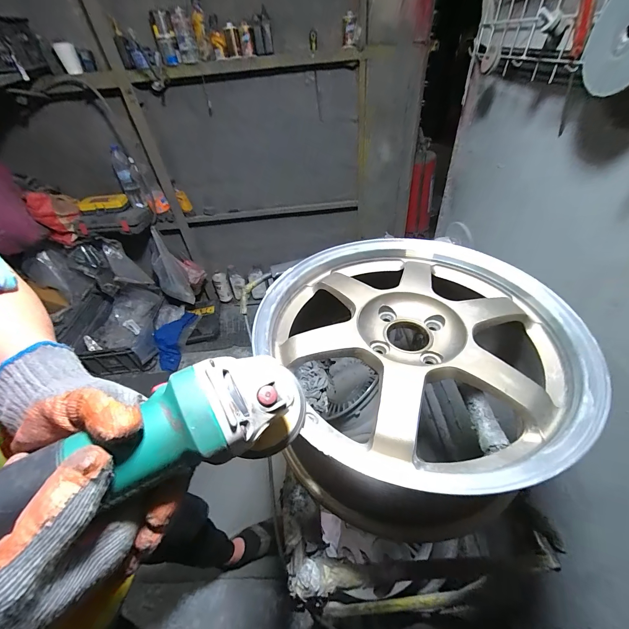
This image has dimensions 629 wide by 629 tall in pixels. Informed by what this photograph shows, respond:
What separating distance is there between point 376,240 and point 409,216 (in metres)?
1.219

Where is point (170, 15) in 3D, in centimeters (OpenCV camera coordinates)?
(-49.6, -102.9, 105.5)

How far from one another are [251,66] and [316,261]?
1.086 metres

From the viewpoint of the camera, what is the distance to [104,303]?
158.9cm

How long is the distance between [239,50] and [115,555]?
1498 millimetres

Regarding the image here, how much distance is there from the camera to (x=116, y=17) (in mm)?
1055

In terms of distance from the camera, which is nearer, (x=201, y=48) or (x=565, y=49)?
(x=565, y=49)

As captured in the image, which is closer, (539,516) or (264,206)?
(539,516)

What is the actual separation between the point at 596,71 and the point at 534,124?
22.3 cm

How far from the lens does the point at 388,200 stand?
4.814 ft

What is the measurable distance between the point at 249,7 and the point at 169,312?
1.321 metres

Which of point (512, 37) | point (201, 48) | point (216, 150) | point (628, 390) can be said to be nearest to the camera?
point (628, 390)

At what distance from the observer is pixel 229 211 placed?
1510 millimetres

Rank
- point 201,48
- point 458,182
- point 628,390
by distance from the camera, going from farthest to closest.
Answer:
point 201,48 → point 458,182 → point 628,390

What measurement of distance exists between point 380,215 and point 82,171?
1.350 meters

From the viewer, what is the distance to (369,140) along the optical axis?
54.31 inches

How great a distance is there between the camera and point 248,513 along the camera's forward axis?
40.20 inches

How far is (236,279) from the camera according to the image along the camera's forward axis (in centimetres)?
169.7

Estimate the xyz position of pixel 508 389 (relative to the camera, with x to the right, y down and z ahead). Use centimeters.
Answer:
(21.9, 8.5, 32.8)

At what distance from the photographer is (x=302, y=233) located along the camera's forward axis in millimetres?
1587

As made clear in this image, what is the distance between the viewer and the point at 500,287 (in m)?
0.482

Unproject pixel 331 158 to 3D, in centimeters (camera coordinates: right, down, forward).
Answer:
(8.5, -76.4, 147.0)
